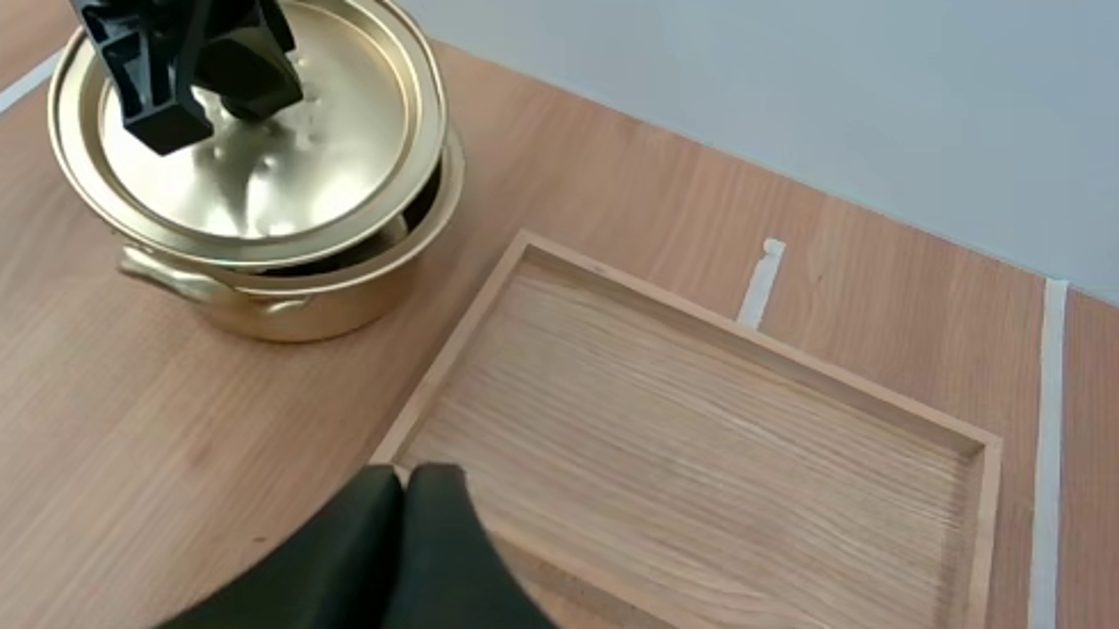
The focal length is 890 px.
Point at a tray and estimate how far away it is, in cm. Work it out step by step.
Location: (707, 436)
Opposite edges: (442, 349), (982, 619)
Apparent size = √((982 − 442)² + (619 − 349)²) = 604 px
Real size ≈ 25.7 cm
Depth = focal length × real size / apparent size = 890 × 25.7 / 604 = 37.9 cm
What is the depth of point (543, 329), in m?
0.449
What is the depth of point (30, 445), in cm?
38.6
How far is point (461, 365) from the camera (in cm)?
42.9
